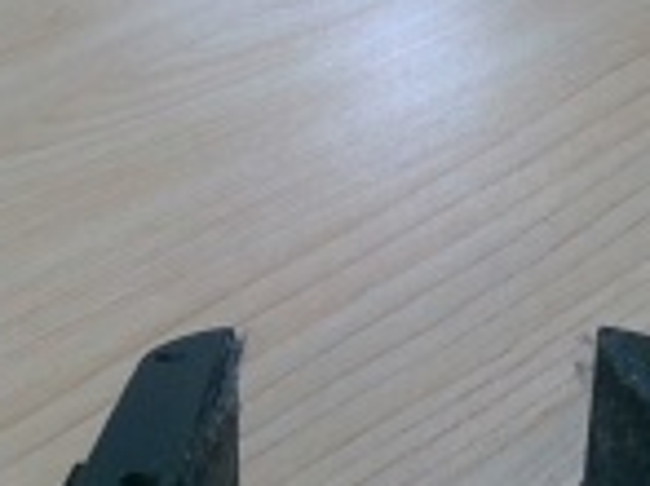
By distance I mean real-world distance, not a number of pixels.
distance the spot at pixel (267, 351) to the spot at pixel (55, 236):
76 millimetres
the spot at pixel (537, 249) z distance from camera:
240 millimetres
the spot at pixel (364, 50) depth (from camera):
307 millimetres
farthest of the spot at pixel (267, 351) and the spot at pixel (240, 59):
the spot at pixel (240, 59)
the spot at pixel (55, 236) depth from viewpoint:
265 millimetres
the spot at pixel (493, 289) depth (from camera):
233 millimetres
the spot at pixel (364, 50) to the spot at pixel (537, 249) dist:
99 millimetres
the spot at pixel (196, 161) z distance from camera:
280 millimetres
